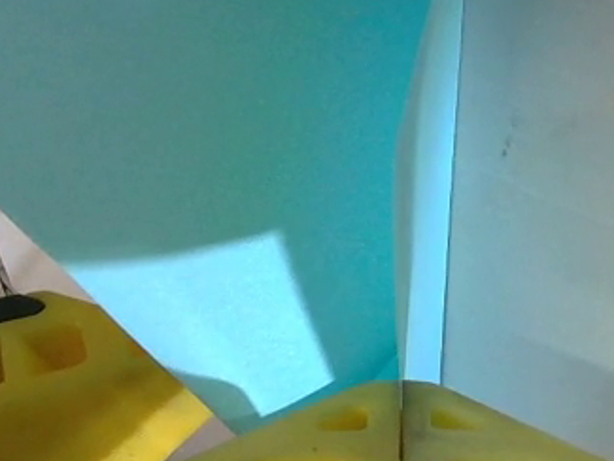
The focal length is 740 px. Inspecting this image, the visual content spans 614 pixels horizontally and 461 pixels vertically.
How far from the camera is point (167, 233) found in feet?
0.364

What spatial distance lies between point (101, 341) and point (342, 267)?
49mm

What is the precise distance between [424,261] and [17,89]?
0.066 m

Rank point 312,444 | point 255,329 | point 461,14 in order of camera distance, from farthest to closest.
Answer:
point 255,329 → point 461,14 → point 312,444

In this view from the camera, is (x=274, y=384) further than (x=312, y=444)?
Yes

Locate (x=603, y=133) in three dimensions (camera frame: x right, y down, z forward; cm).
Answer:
(3.8, -1.2, 9.0)

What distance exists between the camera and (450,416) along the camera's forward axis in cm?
8.3

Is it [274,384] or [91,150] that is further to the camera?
[274,384]

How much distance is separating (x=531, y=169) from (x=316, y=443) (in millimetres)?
50

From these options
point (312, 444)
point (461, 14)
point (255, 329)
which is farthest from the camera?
point (255, 329)

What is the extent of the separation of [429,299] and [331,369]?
0.020 metres

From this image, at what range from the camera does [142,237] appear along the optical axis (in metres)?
0.110

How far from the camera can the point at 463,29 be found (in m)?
0.102

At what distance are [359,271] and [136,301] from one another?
0.112 feet

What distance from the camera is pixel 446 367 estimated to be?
14.4 cm

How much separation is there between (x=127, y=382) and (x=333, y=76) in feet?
0.225

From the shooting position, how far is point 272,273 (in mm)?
117

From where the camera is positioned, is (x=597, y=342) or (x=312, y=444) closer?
(x=312, y=444)

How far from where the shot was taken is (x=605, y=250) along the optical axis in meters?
0.098

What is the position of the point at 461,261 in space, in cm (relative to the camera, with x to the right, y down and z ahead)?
(2.7, 0.5, 12.6)

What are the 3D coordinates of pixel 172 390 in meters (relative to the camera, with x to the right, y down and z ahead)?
(-0.024, 0.029, 0.142)

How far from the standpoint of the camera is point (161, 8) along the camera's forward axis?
0.094 metres

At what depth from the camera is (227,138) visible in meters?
0.105
